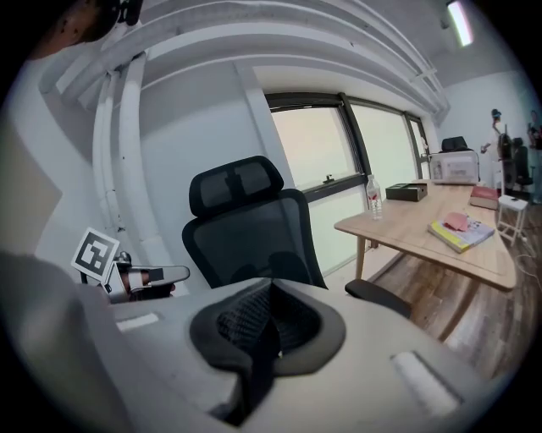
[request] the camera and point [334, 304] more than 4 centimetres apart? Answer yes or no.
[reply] yes
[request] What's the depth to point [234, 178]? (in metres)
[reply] approx. 0.474 metres
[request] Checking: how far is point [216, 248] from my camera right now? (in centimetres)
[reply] approx. 47.0 centimetres
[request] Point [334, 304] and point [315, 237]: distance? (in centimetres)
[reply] approx. 110.4 centimetres
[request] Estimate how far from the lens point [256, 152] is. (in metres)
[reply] approx. 0.599 metres
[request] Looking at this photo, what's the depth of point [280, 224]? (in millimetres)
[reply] approx. 511 millimetres
